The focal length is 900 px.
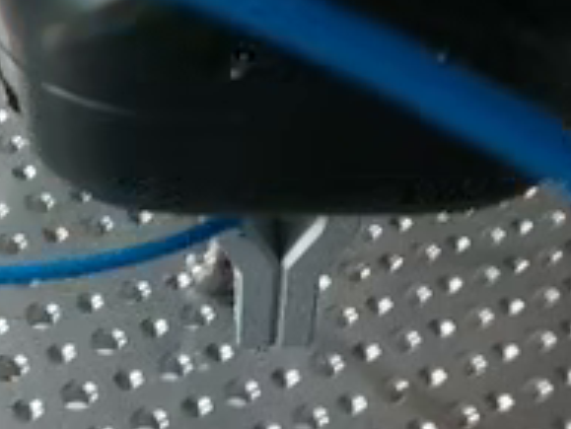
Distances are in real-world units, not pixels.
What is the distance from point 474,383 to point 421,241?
0.056 metres

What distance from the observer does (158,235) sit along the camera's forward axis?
0.914 feet

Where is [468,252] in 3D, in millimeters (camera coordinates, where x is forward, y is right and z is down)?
(306, 61, 13)

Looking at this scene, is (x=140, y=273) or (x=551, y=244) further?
(x=551, y=244)

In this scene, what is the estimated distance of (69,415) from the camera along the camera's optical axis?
227mm

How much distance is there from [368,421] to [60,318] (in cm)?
9.0

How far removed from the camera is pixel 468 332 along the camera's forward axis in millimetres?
281

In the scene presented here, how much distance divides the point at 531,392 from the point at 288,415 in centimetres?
7.5

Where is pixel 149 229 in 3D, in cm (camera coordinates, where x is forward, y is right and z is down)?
(28.0, -4.3, 0.5)

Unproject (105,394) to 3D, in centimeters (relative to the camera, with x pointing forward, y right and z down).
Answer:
(23.4, -4.8, 4.8)

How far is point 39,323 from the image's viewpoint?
0.252 meters

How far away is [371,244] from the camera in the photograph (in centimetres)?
29.8

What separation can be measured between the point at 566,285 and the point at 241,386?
0.403ft

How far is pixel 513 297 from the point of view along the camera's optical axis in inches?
11.63

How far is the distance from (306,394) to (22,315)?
0.083 metres

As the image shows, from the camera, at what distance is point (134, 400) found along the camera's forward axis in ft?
0.770

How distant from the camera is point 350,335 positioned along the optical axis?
0.881 feet

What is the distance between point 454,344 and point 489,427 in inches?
1.15

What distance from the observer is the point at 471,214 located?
1.054ft
